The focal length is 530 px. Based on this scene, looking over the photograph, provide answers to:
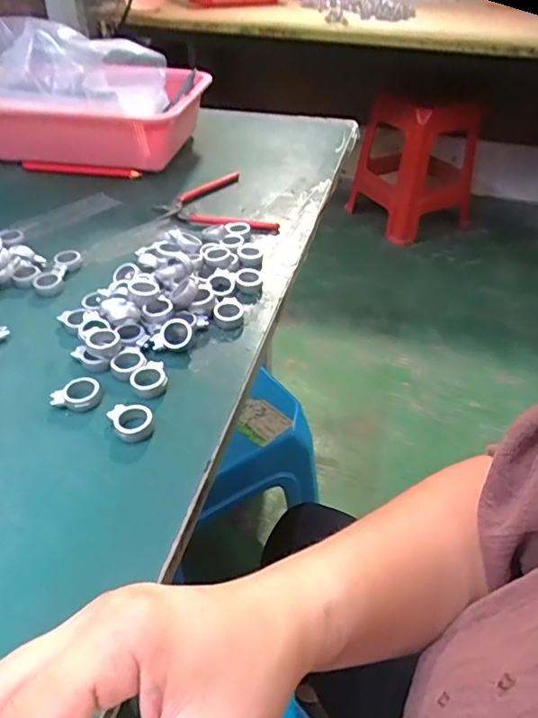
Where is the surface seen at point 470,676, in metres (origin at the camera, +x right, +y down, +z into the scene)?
(0.081, 0.127, 0.211)

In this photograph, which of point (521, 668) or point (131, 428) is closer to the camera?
point (521, 668)

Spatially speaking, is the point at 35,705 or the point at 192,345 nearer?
the point at 35,705

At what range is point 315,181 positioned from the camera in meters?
0.657

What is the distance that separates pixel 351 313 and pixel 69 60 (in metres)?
1.206

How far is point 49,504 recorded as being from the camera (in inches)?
12.65

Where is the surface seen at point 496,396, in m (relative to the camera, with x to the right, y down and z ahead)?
(0.604, 0.099, 1.403)

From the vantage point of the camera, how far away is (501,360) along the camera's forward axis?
1.548m

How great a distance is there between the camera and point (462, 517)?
28.5 centimetres

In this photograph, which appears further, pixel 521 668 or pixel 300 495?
pixel 300 495

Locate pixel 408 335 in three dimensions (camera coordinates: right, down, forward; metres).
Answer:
(0.424, -0.072, 1.599)

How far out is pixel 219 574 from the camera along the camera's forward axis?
3.335 ft

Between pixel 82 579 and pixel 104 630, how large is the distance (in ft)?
0.440

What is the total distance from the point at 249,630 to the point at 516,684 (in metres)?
0.098

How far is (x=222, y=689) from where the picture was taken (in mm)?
169

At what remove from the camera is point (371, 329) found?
1613 millimetres

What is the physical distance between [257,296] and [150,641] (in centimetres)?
34.7

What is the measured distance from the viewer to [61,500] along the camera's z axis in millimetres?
323

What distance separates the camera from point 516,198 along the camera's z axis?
215.0cm

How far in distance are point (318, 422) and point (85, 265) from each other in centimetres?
88.3

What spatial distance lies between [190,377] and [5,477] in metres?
0.140

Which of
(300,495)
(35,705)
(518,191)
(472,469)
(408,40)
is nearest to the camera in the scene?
(35,705)

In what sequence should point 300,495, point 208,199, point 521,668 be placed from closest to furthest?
point 521,668 < point 208,199 < point 300,495
